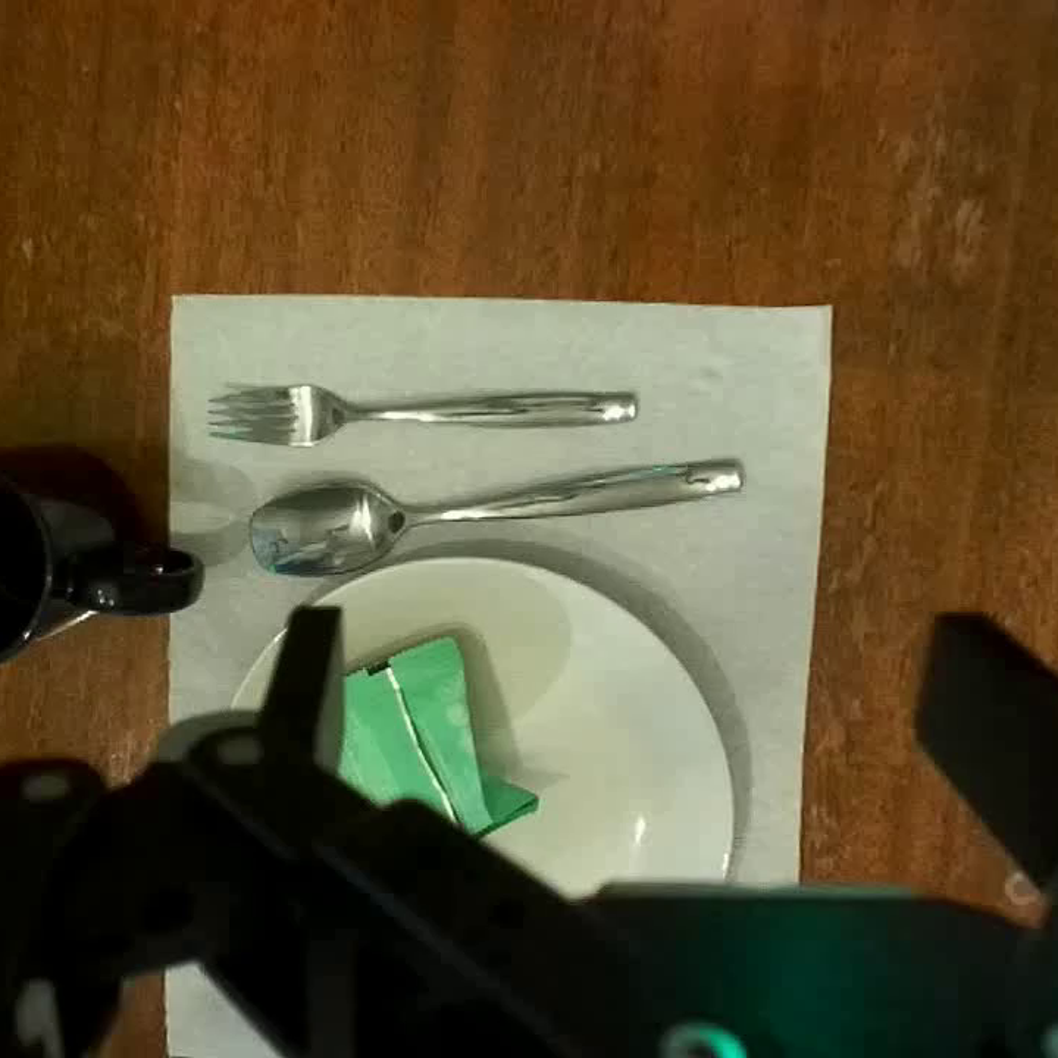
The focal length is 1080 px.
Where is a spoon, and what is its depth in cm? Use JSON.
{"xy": [322, 531], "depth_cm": 45.0}
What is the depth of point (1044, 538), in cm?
44.7
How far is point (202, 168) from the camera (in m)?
0.463
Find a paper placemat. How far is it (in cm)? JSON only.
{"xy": [701, 563], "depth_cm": 46.0}
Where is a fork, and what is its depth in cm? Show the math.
Location: (296, 416)
Edges: (212, 415), (635, 415)
Span in pixels = 635 - 212 = 423 px
True span ~ 17.9 cm
Depth = focal length * true span / span in pixels = 1080 * 17.9 / 423 = 45.7 cm
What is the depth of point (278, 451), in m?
0.471
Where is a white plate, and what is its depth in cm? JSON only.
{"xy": [597, 732], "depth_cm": 46.4}
